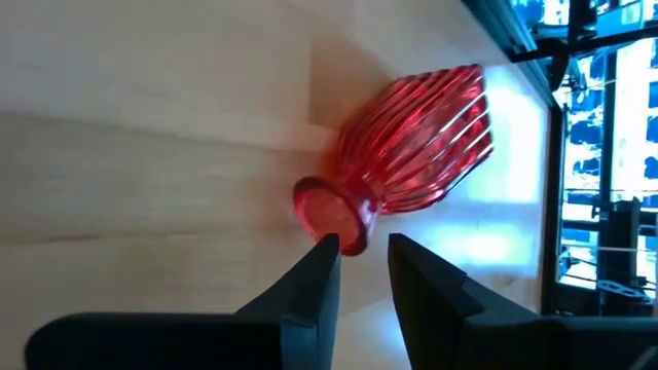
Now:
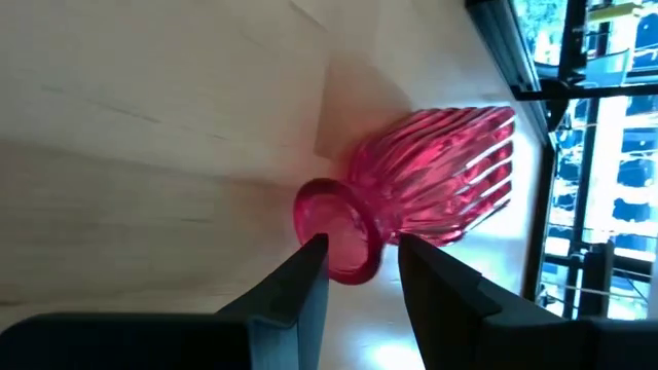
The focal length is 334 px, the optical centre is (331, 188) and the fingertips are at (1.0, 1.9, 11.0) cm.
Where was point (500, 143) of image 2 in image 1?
[473, 101]
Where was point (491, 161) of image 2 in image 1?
[466, 120]
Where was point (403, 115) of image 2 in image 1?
[385, 85]
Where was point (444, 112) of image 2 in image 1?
[419, 79]
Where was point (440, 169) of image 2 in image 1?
[417, 138]
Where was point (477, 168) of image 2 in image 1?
[453, 129]
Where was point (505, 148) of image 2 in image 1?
[478, 104]
